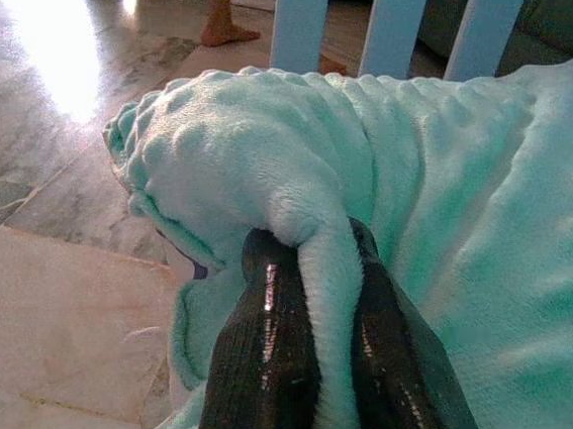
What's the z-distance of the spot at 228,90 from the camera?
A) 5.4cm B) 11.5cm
B
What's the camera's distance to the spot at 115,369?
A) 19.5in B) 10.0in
A
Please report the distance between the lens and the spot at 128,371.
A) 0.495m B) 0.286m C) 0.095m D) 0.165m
A
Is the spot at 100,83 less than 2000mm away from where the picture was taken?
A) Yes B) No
A
